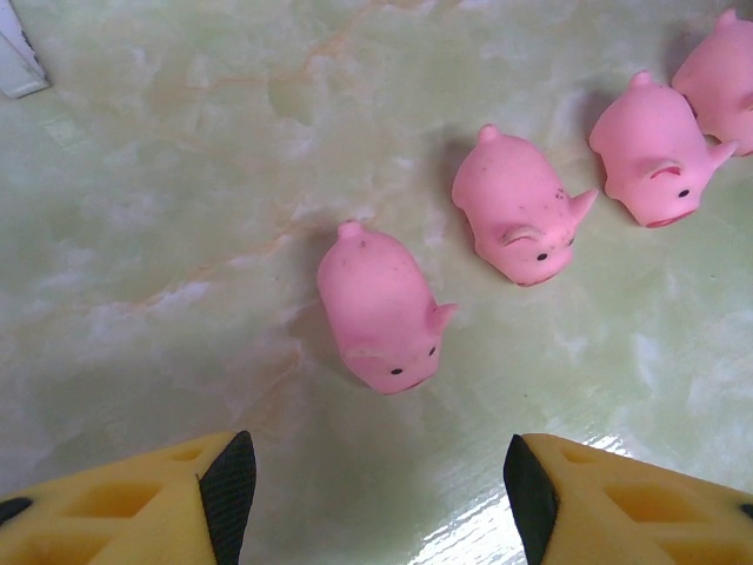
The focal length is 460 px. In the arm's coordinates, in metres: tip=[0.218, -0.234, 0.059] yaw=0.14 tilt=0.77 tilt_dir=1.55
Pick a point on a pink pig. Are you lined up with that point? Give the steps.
Pink pig: at (388, 323)
Where the gripper would land if it went straight down: (358, 416)
Gap right in the picture ≈ 0.004 m
Gap up in the picture ≈ 0.025 m
Picture right, in the arm's axes = (cos(yaw), sin(yaw)) = (cos(0.14), sin(0.14)) = (0.990, 0.140)
Picture up, in the arm's axes = (-sin(yaw), cos(yaw)) = (-0.140, 0.990)
Move = gap right × picture right + gap up × picture up = 0.004 × (0.990, 0.140) + 0.025 × (-0.140, 0.990) = (0.000, 0.025) m
Target = tip + move = (0.218, -0.234) + (0.000, 0.025) = (0.218, -0.209) m
Distance to move = √(0.000² + 0.025²) = 0.025 m
Lined up (within 0.02 m)? 0.025 ≥ 0.02, so no
